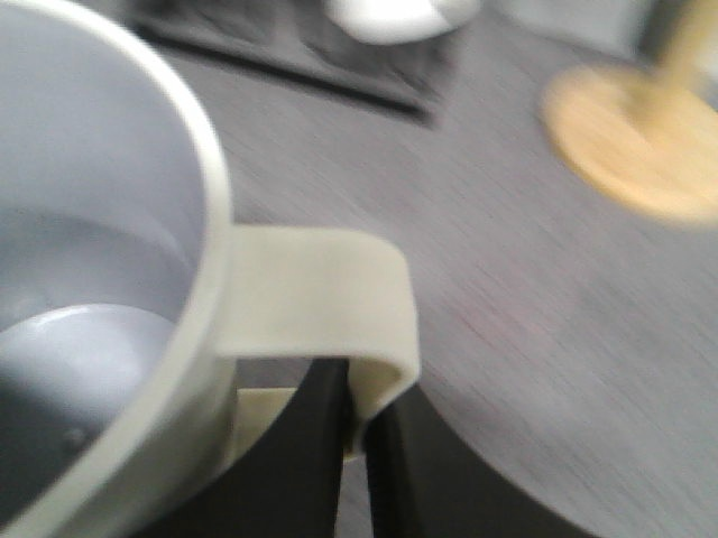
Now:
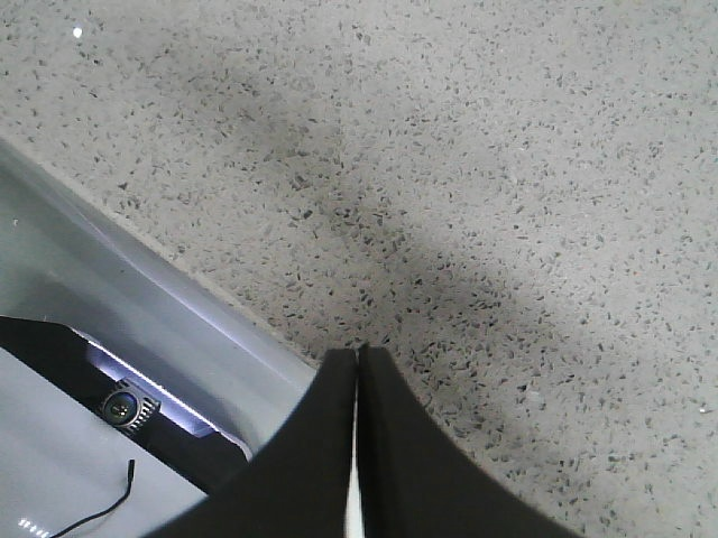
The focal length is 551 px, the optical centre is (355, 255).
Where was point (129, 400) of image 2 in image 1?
out of view
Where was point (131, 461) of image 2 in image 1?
out of view
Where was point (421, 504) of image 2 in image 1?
on the gripper
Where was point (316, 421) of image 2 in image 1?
on the gripper
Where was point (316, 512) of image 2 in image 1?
on the gripper
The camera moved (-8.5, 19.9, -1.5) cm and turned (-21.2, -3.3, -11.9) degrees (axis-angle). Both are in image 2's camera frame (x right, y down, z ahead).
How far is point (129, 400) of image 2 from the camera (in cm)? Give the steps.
Same point in image 1: out of view, so can't triangulate
Estimated depth ≈ 88.2 cm
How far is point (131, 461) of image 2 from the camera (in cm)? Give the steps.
Same point in image 1: out of view, so can't triangulate
Estimated depth ≈ 82.7 cm
